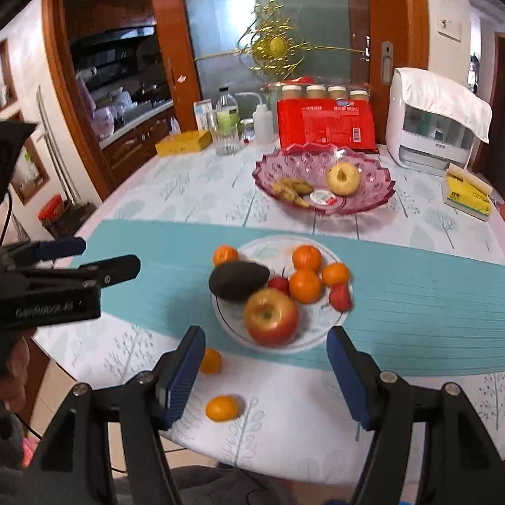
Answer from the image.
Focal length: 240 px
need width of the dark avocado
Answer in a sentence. The breadth of the dark avocado is about 7.5 cm.
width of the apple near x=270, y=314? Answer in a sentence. Measured across, the apple near x=270, y=314 comes to 6.2 cm.
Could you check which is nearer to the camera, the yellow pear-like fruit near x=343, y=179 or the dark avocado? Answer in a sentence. The nearer to the camera, of the yellow pear-like fruit near x=343, y=179 and the dark avocado, is the dark avocado.
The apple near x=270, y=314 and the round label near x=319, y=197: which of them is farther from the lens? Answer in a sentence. Ranking the apple near x=270, y=314 and the round label near x=319, y=197 by depth, the farther comes out as the round label.
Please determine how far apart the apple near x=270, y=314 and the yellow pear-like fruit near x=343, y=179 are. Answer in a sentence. The apple near x=270, y=314 and the yellow pear-like fruit near x=343, y=179 sit about 32.4 cm from each other.
